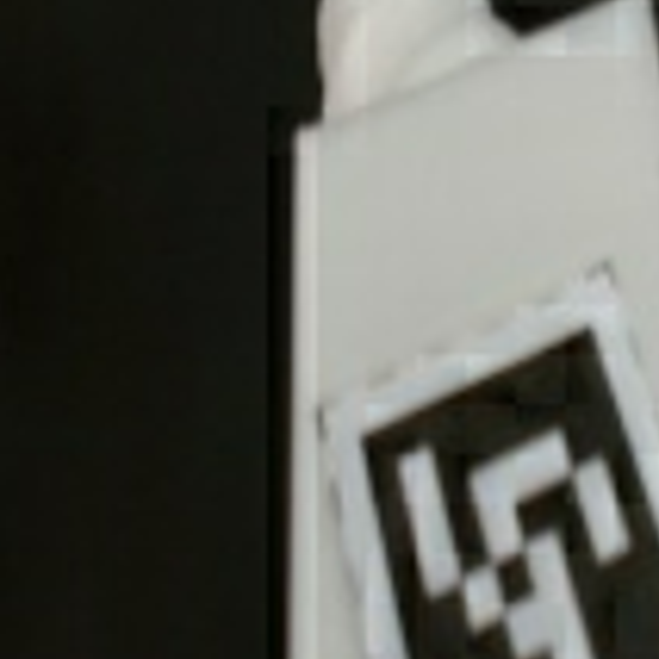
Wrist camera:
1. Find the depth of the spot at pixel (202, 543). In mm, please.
170 mm
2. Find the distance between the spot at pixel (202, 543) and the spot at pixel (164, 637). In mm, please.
11 mm
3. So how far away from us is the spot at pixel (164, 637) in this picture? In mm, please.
167 mm
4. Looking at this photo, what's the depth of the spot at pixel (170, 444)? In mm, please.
176 mm
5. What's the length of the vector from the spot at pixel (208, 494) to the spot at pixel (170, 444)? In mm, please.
9 mm
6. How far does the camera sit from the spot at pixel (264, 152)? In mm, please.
191 mm
